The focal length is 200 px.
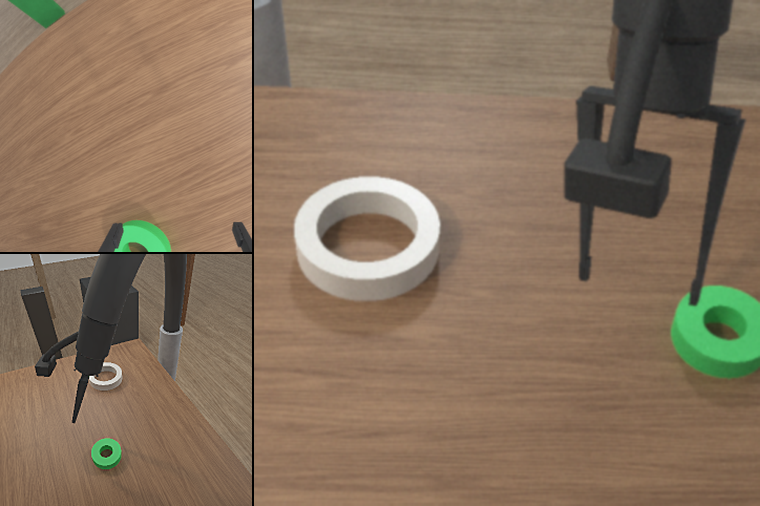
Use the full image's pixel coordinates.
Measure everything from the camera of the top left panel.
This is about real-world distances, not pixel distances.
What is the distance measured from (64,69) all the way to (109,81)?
0.084 m

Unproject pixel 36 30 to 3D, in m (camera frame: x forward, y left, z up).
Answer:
(1.732, 0.962, 0.939)

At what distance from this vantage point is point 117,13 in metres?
0.256

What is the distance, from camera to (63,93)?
27.0 centimetres

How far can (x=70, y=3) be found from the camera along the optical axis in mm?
1593

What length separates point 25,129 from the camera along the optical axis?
29.7cm

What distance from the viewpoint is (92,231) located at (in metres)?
0.227

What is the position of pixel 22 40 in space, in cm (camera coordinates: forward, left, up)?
(181.7, 116.9, 88.6)

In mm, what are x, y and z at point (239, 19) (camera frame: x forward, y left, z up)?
(186, -127, 134)

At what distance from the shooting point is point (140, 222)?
0.646ft

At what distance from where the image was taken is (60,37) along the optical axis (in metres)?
0.295

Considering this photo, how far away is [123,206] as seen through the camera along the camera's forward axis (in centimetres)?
21.3

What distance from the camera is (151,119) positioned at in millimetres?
212
